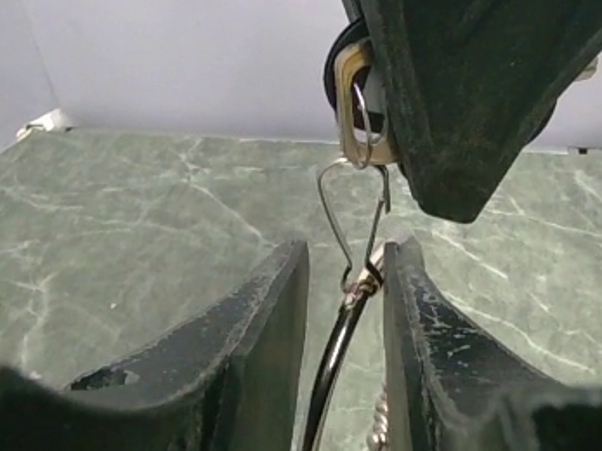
<question>Please compute the straight-line distance between the surface at (535, 297) and the surface at (228, 52).
A) 44.6 centimetres B) 136.8 centimetres C) 78.1 centimetres</question>
<answer>A</answer>
<question>What is the distance between the camera and the surface at (203, 125)?
A) 82.9 centimetres B) 24.9 centimetres C) 45.4 centimetres</question>
<answer>A</answer>
<question>Depth-wise, which is further back, the surface at (269, 325) or the surface at (228, 52)?
A) the surface at (269, 325) B) the surface at (228, 52)</question>
<answer>B</answer>
<question>How far from the camera would you say the surface at (535, 297) is?
A) 21.4 centimetres B) 72.1 centimetres C) 48.1 centimetres D) 32.1 centimetres</question>
<answer>C</answer>
<question>How far from the camera would you say the surface at (384, 78) is?
A) 10.8 centimetres B) 5.7 centimetres</question>
<answer>A</answer>
<question>Tell me the distance from the viewpoint to the surface at (6, 28).
A) 79.4 centimetres B) 370.8 centimetres C) 171.6 centimetres</question>
<answer>A</answer>
<question>What distance is the surface at (517, 42) from the camera at?
A) 10.2 centimetres B) 17.0 centimetres</question>
<answer>A</answer>
